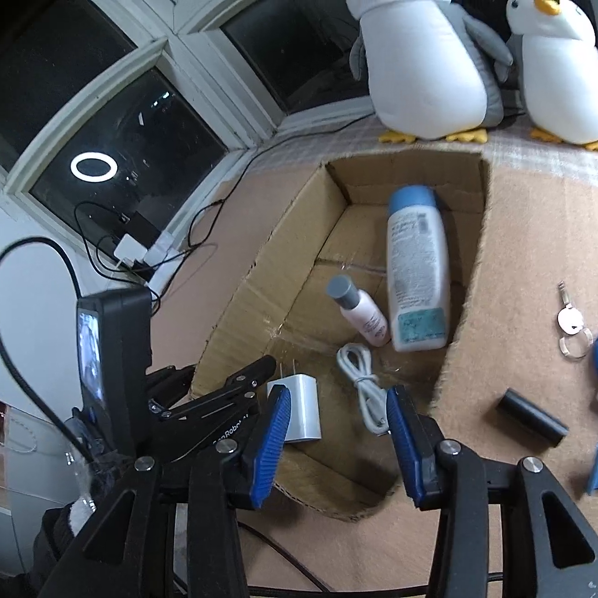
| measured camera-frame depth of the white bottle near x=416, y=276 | 189 mm |
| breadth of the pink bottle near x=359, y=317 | 21 mm |
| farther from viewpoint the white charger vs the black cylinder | the white charger |
